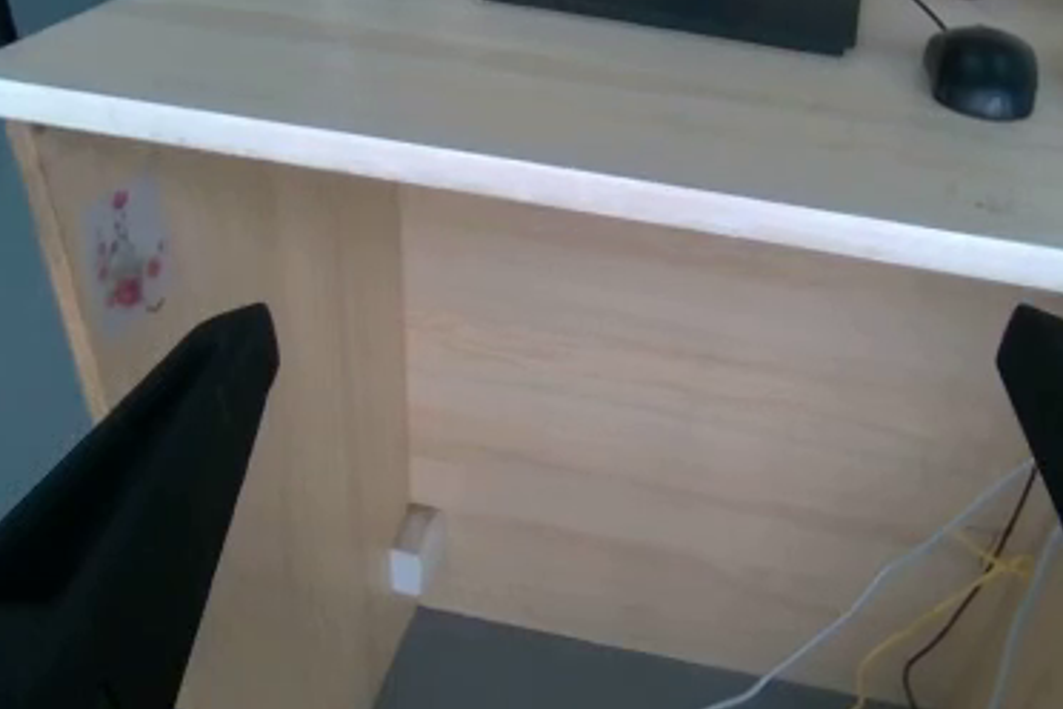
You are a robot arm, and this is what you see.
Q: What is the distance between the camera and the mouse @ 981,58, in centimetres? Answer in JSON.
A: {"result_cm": 44.7}
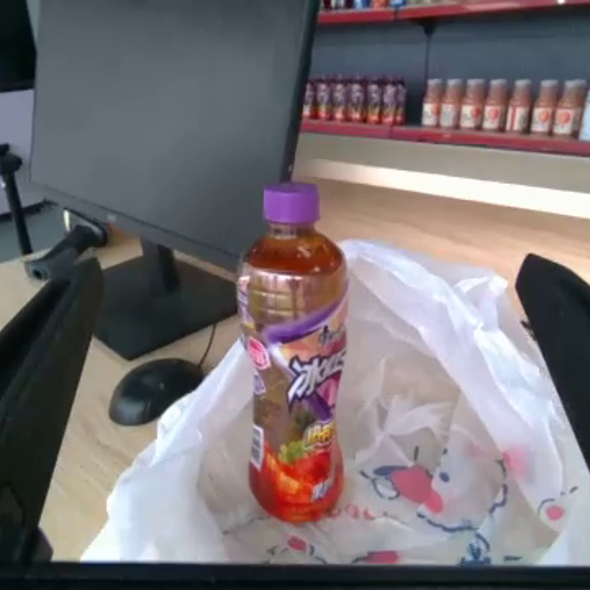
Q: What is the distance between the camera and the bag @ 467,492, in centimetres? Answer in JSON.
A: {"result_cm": 36.2}
